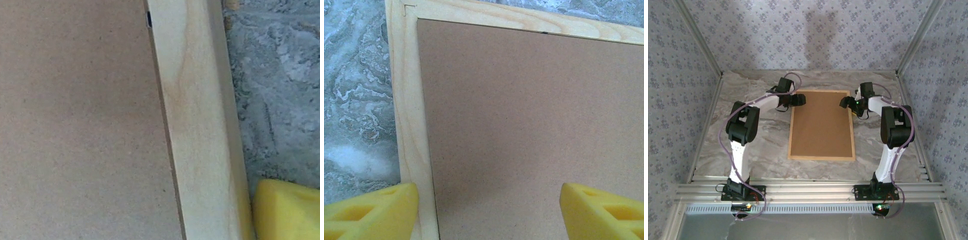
how far left-right is the board at column 10, row 62 relative to the hand
Round it. 2 in to the left.
I need the approach-axis distance from the fingertips to the board at column 10, row 62. Round it. 3 in.
